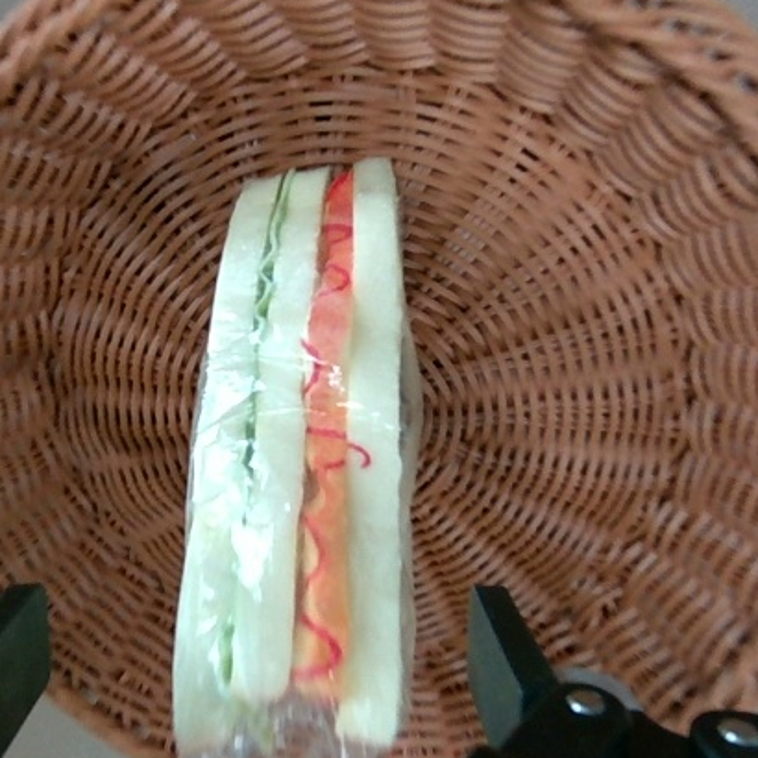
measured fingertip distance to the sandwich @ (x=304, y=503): 24 millimetres.
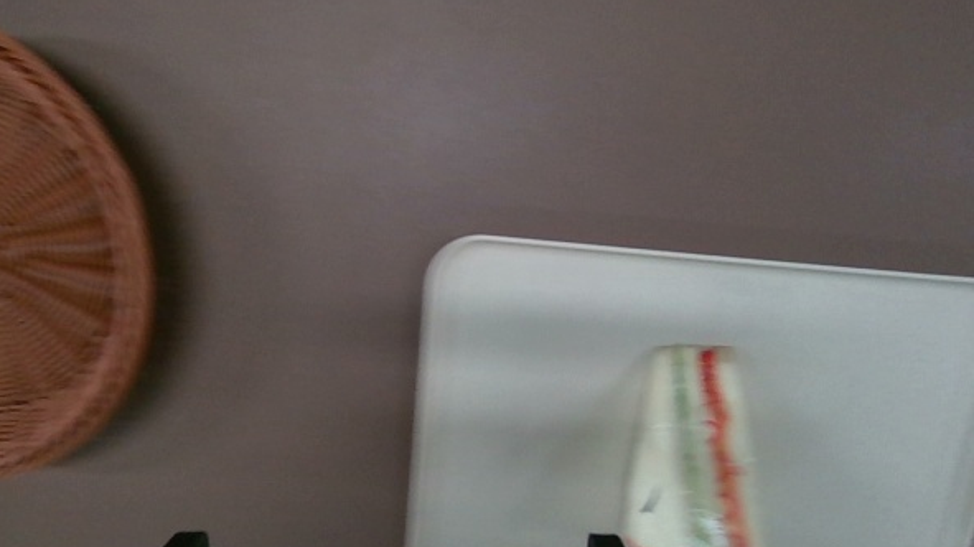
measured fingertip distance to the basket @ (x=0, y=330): 405 millimetres.
